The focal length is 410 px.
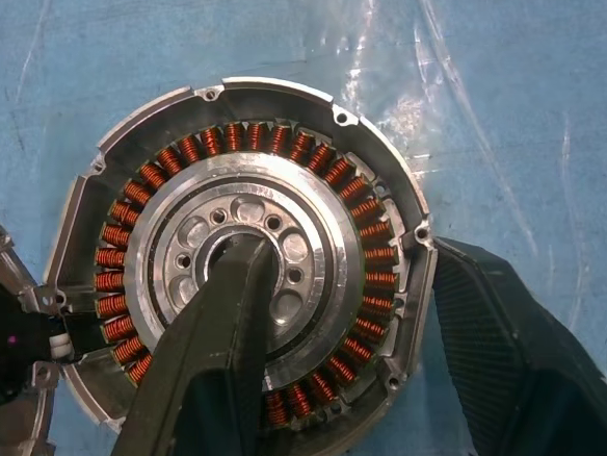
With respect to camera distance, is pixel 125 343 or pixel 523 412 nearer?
pixel 523 412

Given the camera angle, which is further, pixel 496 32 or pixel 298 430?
pixel 496 32

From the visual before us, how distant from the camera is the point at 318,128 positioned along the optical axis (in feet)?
0.361

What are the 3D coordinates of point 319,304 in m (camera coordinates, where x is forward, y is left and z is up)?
(0.100, -0.004, -0.019)

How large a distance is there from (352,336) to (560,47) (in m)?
0.104

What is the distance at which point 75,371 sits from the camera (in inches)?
3.96

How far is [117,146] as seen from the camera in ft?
0.363

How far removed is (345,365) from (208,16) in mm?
123

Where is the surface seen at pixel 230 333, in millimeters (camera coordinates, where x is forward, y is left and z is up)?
(65, 12, -17)

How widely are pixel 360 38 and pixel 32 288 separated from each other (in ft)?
0.383

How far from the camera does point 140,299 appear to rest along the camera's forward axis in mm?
105

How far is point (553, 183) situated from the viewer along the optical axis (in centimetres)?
11.3

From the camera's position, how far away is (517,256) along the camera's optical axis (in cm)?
11.1

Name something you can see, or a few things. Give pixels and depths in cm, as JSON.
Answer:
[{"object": "motor housing", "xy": [317, 246], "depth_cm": 10.1}]

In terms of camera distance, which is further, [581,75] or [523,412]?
[581,75]

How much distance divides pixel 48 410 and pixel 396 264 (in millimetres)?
89

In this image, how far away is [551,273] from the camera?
0.109 meters

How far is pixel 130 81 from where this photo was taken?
0.141 meters
